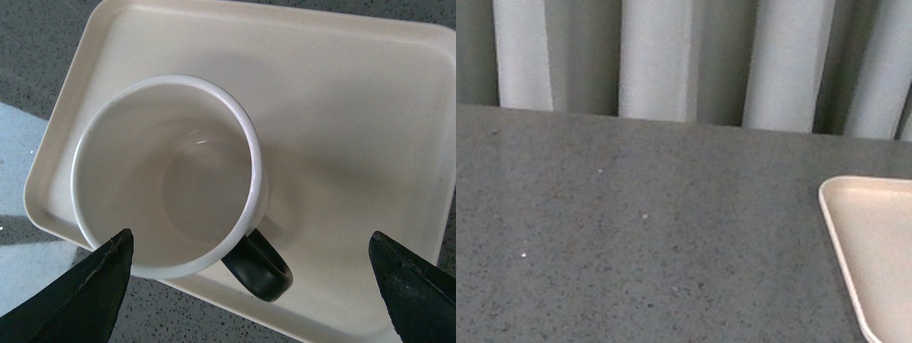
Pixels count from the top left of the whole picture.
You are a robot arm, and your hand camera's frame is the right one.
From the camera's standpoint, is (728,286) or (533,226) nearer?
(728,286)

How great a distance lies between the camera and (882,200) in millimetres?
607

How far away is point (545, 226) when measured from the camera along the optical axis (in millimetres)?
524

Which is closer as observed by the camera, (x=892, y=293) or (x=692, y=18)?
(x=892, y=293)

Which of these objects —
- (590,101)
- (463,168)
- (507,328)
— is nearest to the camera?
(507,328)

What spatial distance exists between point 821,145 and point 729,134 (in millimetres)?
89

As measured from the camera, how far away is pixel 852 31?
69.1 cm

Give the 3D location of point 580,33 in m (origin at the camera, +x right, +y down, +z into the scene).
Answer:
(-0.106, -0.141, 0.689)

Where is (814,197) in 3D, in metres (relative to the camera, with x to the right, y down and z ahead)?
(0.110, 0.023, 0.603)

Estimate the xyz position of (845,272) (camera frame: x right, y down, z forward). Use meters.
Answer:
(0.113, 0.072, 0.499)

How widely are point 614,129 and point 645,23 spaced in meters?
0.109

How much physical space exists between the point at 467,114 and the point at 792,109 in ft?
1.092

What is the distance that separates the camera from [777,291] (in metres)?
0.485

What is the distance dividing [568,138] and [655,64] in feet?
0.372

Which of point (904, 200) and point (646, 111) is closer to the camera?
point (904, 200)

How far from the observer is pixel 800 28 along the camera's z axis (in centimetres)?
65.4

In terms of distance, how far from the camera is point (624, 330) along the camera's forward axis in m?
0.432

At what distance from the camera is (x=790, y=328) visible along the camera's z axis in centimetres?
45.3

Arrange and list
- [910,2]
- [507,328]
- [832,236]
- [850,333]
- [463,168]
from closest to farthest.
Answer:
[507,328], [850,333], [832,236], [463,168], [910,2]

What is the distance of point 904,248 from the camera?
1.794 feet

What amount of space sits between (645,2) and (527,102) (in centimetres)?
16.6

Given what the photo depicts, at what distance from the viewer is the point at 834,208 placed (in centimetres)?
58.9

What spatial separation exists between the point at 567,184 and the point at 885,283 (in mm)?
264
